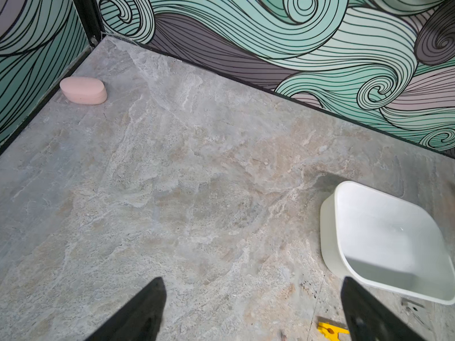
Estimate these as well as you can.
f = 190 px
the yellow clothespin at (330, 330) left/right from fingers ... right by 11.7 cm
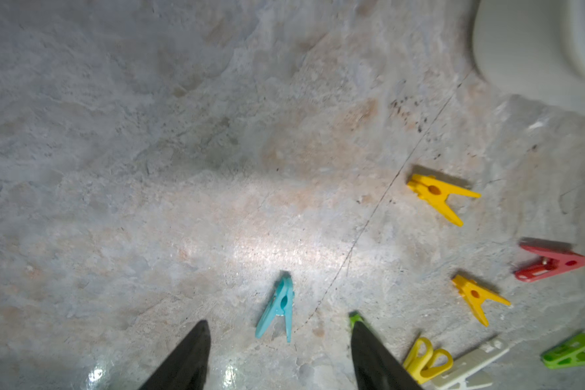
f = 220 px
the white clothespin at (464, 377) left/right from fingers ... right by 17.9 cm
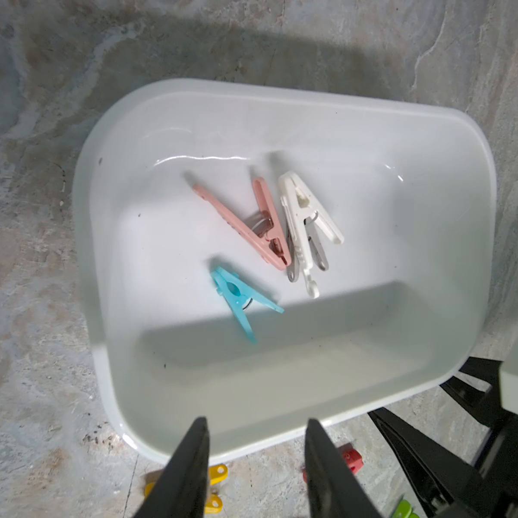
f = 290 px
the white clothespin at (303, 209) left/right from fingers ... right by 3.1 cm
